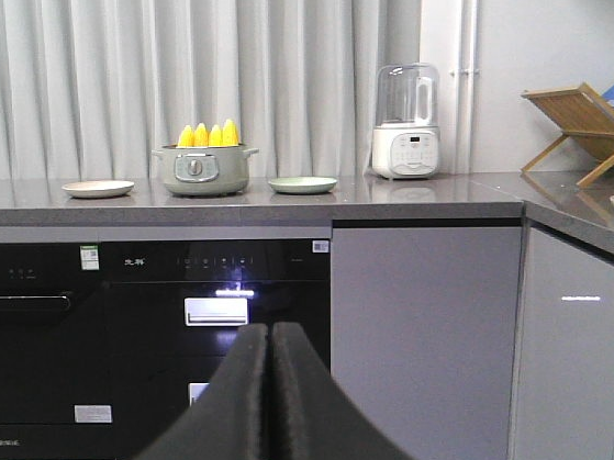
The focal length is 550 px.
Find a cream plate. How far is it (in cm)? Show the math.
Position in the image: (89, 189)
Edge pixels: (66, 191), (133, 186)
Size in pixels = sqrt((133 - 66)^2 + (191 - 186)^2) = 67 px
True size: about 17.3 cm
Distance = focal length * true size / size in pixels = 550 * 17.3 / 67 = 142.0 cm
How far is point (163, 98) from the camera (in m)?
1.891
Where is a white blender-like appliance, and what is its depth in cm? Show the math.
Position in the image: (406, 132)
Edge pixels: (405, 65), (405, 177)
Size in pixels = 177 - 65 = 112 px
True size: about 35.0 cm
Distance = focal length * true size / size in pixels = 550 * 35.0 / 112 = 171.9 cm
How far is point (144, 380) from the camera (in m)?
1.451
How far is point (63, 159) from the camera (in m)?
1.969
